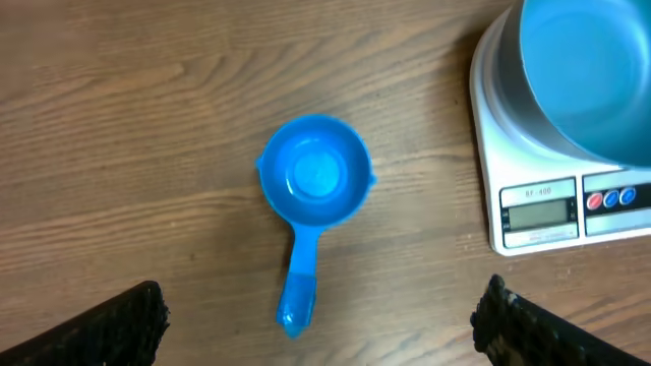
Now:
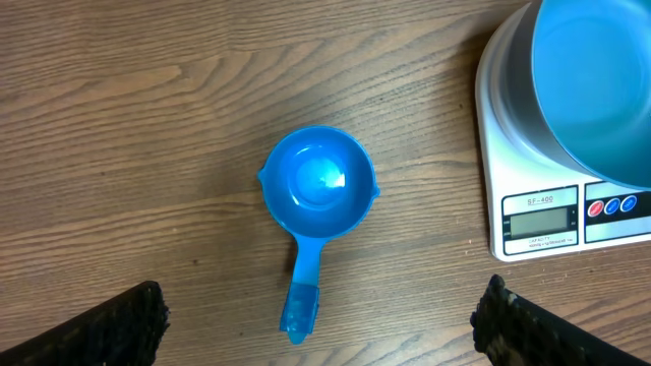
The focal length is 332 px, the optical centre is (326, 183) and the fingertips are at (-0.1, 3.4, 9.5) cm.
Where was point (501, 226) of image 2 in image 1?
[500, 218]
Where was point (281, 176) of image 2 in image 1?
[278, 167]
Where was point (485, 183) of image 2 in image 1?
[482, 176]
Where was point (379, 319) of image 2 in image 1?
[379, 317]
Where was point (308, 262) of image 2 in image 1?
[305, 252]
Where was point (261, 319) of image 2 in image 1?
[259, 317]
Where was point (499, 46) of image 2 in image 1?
[491, 41]
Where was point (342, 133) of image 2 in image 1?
[338, 122]
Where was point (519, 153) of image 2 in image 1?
[515, 145]
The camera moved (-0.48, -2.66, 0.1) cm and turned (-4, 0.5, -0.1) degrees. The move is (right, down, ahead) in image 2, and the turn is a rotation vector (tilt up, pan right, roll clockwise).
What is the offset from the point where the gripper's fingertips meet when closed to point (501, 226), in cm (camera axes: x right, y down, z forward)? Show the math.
Same point in image 1: (500, 218)
Lens distortion: small
Without the rotation = (500, 218) rotated by (4, -0.5, 0.1) degrees = (495, 195)
Parallax in y = 195 - 226 = -31 px
Pixels from centre = 195 - 183 = 12 px
Depth = (focal length * move down - pixels from centre * move ahead) / parallax = (332 * (-2.66) - 12 * 0.1) / (-31) = (-883.12 - 1.2) / (-31) = -884.32 / (-31) = 28.5 cm
Right of the camera ≈ 15.2 cm
Down from the camera ≈ 3.7 cm
From the fingertips = (right, down, depth) - fingertips = (15.2, 3.7, 28.5) - (-0.1, 3.4, 9.5) = (15.3, 0.3, 19.0) cm
Is that point where the fingertips would close? no
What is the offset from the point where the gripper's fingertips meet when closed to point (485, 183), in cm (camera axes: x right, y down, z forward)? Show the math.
Same point in image 1: (482, 176)
Lens distortion: small
Without the rotation = (482, 176) rotated by (4, -0.5, 0.1) degrees = (479, 153)
Parallax in y = 153 - 183 = -30 px
Pixels from centre = 153 - 183 = -30 px
Depth = (focal length * move down - pixels from centre * move ahead) / parallax = (332 * (-2.66) - (-30) * 0.1) / (-30) = (-883.12 - (-3)) / (-30) = -880.12 / (-30) = 29.3 cm
Right of the camera = (x - centre x) * depth / focal length = (485 - 326) * 29.3 / 332 = 14.0 cm
Down from the camera = (y - centre y) * depth / focal length = (183 - 183) * 29.3 / 332 = 0.0 cm
From the fingertips = (right, down, depth) - fingertips = (14.0, 0.0, 29.3) - (-0.1, 3.4, 9.5) = (14.1, -3.4, 19.8) cm
Is that point where the fingertips would close? no
